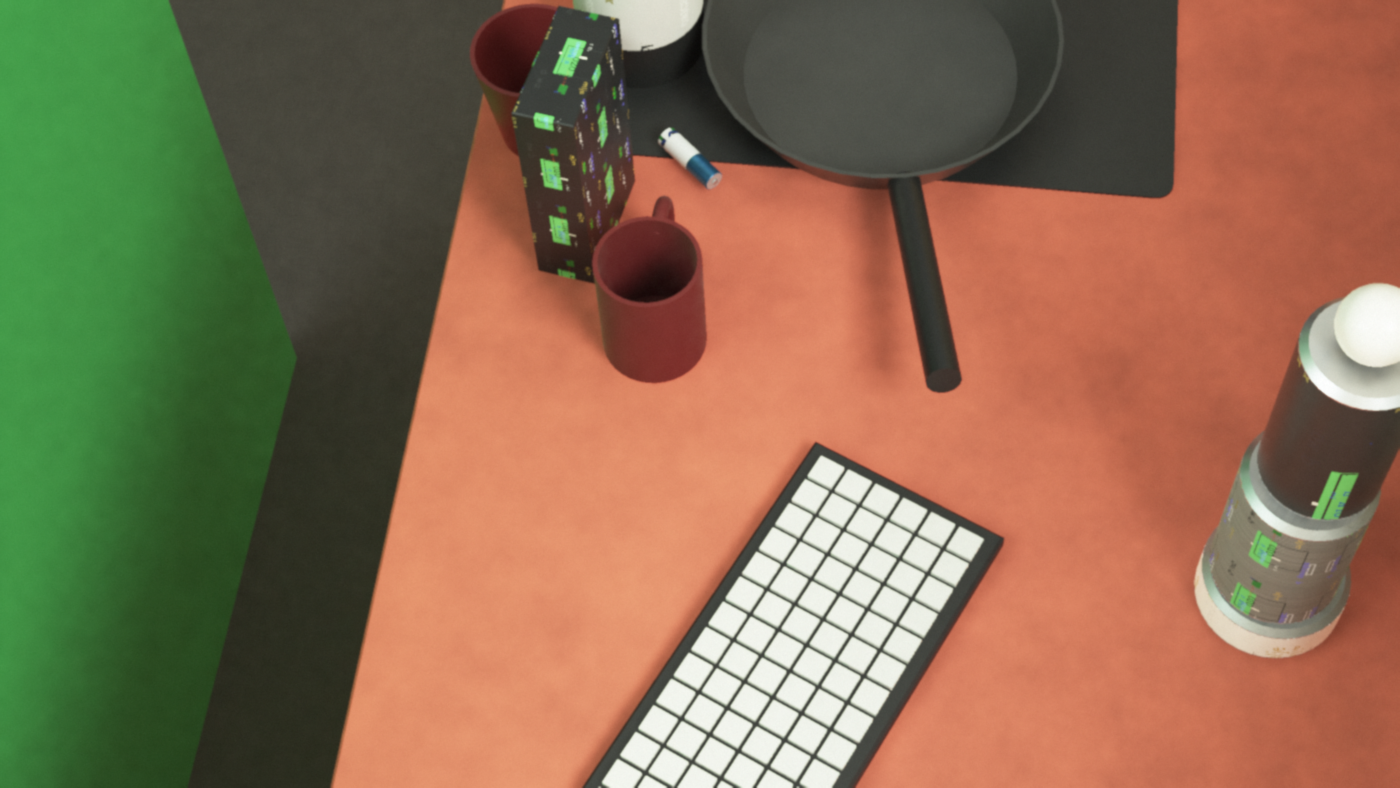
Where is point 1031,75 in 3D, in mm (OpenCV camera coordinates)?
(222, -213, 1486)

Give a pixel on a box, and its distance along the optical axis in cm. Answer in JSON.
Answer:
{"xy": [575, 141], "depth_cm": 130.8}

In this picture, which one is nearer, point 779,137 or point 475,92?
point 779,137

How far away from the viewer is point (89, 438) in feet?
5.875

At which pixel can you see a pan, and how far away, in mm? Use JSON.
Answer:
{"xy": [888, 105], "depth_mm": 1497}

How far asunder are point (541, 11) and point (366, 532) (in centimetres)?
92.9

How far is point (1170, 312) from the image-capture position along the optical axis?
141.1 centimetres

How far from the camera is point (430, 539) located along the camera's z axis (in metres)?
1.345

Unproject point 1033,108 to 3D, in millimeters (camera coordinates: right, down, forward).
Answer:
(217, -186, 1443)

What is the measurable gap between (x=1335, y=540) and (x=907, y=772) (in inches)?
10.70

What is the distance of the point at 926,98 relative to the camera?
1.499 meters

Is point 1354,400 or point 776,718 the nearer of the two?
point 1354,400

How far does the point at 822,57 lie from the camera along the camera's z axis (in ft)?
4.988

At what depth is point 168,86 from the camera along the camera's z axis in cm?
190.3

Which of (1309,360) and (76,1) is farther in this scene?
(76,1)

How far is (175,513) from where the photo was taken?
6.629 feet

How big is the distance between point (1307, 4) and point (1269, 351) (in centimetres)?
28.9

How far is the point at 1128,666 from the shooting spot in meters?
1.287

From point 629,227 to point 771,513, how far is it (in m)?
0.195
